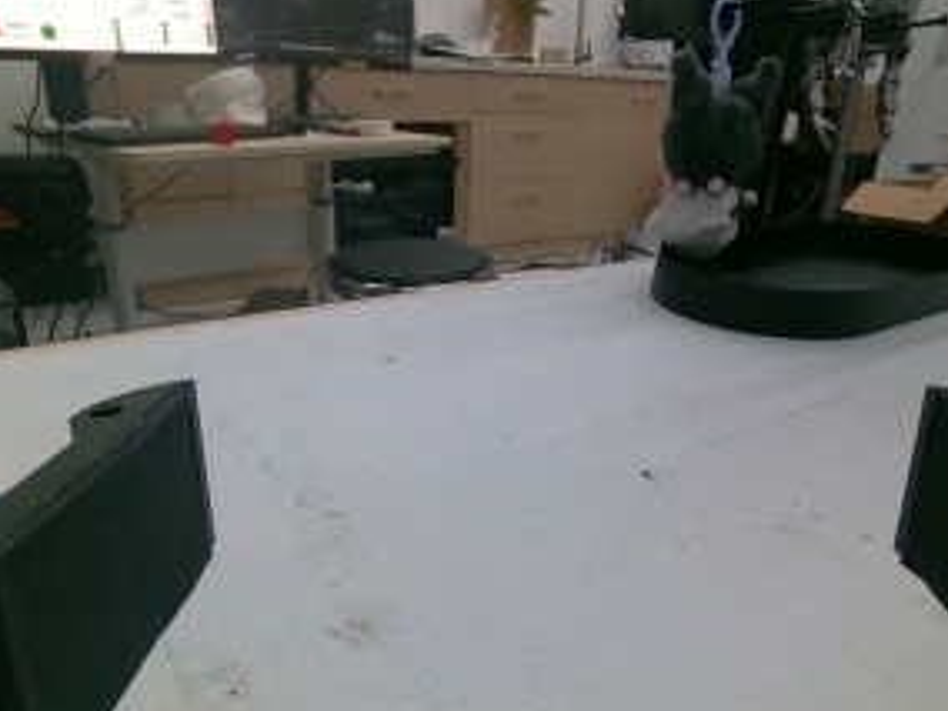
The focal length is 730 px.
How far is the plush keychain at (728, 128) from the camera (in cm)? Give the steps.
Physical size ≈ 5.9 cm
Opposite edges: (669, 119), (761, 134)
Apparent size = √((761 - 669)² + (134 - 119)²) = 93 px
Depth = focal length × physical size / apparent size = 730 × 5.9 / 93 = 46.3 cm
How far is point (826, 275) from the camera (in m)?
0.56
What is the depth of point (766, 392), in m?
0.35
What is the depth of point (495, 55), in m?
2.99
